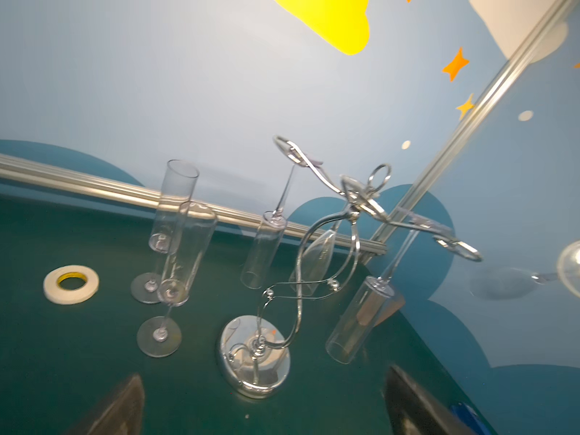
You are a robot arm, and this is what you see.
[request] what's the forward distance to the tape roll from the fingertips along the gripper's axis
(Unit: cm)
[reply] 24.6 centimeters
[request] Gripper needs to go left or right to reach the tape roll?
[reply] left
